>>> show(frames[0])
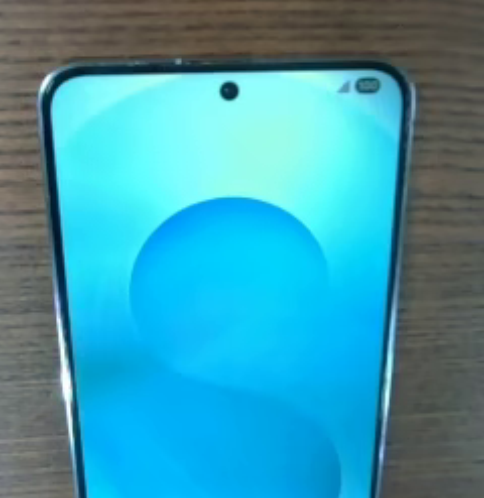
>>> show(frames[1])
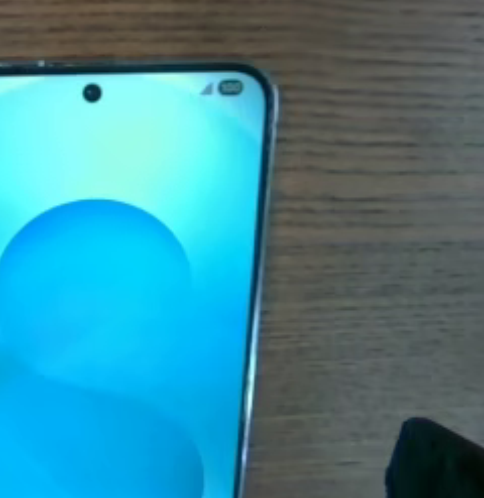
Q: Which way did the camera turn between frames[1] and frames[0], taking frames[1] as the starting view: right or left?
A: left
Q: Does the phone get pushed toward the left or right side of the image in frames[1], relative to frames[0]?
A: left
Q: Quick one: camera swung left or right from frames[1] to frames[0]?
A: left
